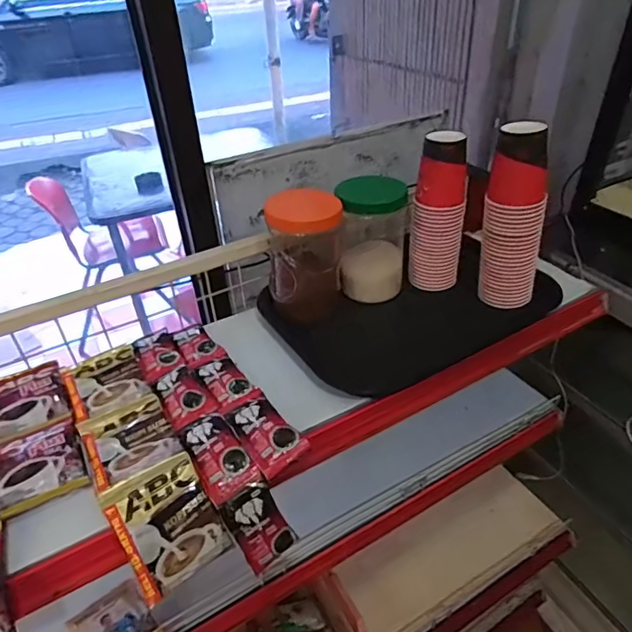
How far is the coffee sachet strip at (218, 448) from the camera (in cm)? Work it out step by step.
Edges: (159, 333), (292, 545)
Physical span ≈ 28.7 cm
Span in pixels = √((292 - 159)² + (545 - 333)²) = 250 px
Focal length ≈ 490 px
Depth = focal length · physical span / span in pixels = 490 · 28.7 / 250 = 56.3 cm
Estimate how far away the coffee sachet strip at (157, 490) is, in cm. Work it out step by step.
Edges: (82, 363), (189, 576)
Physical span ≈ 25.2 cm
Span in pixels = √((189 - 82)² + (576 - 363)²) = 238 px
Depth = focal length · physical span / span in pixels = 490 · 25.2 / 238 = 51.9 cm
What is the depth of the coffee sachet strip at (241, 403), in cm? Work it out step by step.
Edges: (194, 327), (290, 464)
Physical span ≈ 19.2 cm
Span in pixels = √((290 - 194)² + (464 - 327)²) = 167 px
Depth = focal length · physical span / span in pixels = 490 · 19.2 / 167 = 56.3 cm
